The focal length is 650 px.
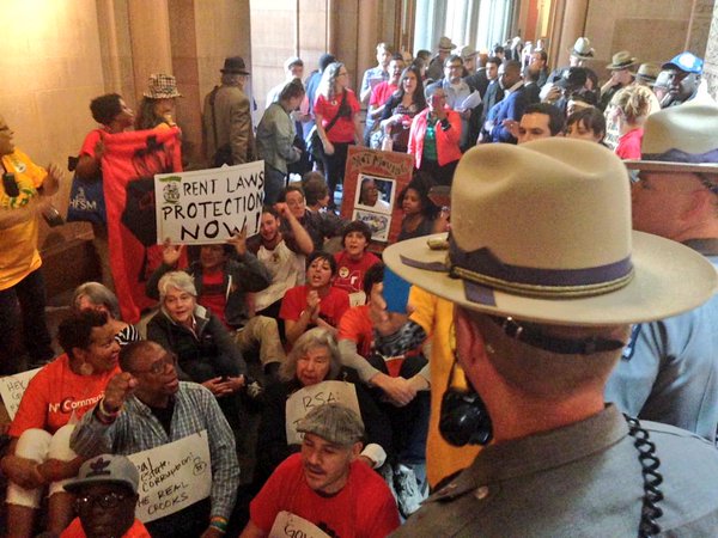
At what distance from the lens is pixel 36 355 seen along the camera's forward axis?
14.8 ft

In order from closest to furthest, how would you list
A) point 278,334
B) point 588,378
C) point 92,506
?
point 588,378 < point 92,506 < point 278,334

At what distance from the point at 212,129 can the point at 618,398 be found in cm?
556

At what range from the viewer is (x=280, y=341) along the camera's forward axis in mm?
4461

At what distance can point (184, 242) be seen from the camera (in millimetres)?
4602

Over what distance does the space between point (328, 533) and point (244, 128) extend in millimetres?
4604

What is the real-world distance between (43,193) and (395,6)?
10143 mm

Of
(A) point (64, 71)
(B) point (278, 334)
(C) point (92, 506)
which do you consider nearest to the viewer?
(C) point (92, 506)

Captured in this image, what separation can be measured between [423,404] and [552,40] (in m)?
15.6

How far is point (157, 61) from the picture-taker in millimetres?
6051

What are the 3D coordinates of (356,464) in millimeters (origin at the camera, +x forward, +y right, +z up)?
(2586, -12, -777)

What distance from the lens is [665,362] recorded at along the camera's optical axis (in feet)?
5.74

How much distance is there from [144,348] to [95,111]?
8.05ft

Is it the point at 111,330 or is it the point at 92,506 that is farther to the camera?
the point at 111,330

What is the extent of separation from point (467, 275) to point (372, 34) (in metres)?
11.2

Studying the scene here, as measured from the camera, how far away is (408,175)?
18.8 ft

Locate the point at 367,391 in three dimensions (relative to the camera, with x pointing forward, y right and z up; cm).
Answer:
(353, 5, -66)

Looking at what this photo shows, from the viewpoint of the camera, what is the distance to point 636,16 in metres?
13.1

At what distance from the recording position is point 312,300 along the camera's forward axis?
4.11 meters

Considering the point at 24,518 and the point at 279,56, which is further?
the point at 279,56

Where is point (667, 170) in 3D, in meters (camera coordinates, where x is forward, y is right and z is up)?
(1.84, 0.87, 0.28)

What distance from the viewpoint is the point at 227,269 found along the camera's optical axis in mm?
4582
